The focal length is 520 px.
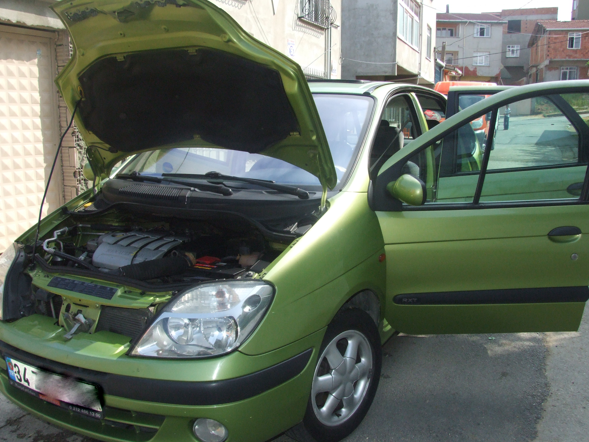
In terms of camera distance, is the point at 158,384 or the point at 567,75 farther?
the point at 567,75

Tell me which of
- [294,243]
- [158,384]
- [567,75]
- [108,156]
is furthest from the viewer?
[567,75]

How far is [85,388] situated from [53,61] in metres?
5.47

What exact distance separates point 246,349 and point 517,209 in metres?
1.70

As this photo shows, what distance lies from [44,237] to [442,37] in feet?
187

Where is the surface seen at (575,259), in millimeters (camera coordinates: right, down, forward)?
(1501, 208, 2802)

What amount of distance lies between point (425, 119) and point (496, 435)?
8.13ft

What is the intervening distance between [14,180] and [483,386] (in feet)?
17.8

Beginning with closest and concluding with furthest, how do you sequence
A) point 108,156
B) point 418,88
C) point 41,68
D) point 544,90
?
point 544,90 < point 108,156 < point 418,88 < point 41,68

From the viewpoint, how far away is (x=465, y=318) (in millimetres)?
2904

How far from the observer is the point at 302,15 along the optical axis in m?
12.3

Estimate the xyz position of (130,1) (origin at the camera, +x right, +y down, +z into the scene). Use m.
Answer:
(-0.71, -0.94, 2.24)

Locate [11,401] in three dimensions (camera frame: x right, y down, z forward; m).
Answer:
(-1.27, 0.81, 2.34)

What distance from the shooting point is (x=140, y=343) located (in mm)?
2053

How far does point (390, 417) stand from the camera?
288 centimetres

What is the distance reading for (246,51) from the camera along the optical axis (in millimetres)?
2253

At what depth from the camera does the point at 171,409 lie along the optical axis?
1.94m

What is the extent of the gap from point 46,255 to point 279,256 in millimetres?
1372

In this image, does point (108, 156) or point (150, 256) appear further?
point (108, 156)

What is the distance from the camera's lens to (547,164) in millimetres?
2992

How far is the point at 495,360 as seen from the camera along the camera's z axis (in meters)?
3.58

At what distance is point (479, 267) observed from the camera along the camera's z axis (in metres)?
2.82

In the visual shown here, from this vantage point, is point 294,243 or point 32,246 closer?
point 294,243
